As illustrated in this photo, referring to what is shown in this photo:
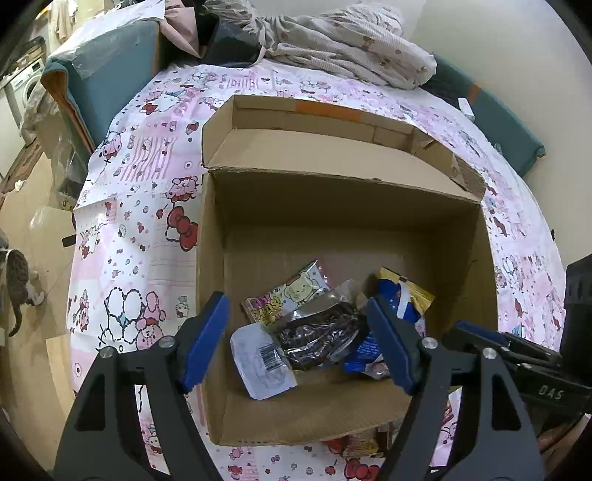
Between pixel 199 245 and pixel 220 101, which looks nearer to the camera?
pixel 199 245

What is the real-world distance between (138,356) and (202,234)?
0.268ft

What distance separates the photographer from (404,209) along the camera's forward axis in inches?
8.38

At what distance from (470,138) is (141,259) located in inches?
41.27

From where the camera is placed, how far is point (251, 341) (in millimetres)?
190

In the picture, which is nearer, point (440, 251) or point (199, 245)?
point (199, 245)

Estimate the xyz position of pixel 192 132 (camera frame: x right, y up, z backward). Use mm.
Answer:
(-183, 184, -339)

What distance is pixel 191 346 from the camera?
2.85 inches

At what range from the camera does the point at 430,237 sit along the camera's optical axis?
0.28 meters

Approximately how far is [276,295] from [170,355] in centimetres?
14.9

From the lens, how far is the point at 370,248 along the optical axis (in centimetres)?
26.1

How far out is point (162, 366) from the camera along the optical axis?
0.06 metres

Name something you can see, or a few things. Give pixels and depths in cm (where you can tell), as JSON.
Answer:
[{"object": "yellow cartoon packet", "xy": [285, 300], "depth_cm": 21.3}, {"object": "dark foil pack", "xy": [318, 333], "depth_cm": 20.3}, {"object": "cardboard box", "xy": [211, 259]}, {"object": "cat", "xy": [17, 281]}]

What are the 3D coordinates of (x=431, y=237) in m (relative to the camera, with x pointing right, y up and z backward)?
(0.185, 0.000, -0.277)

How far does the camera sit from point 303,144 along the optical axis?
0.22 metres

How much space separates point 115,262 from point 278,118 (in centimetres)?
28.4

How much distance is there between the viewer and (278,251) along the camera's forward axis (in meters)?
0.24

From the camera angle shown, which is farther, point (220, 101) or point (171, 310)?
point (220, 101)
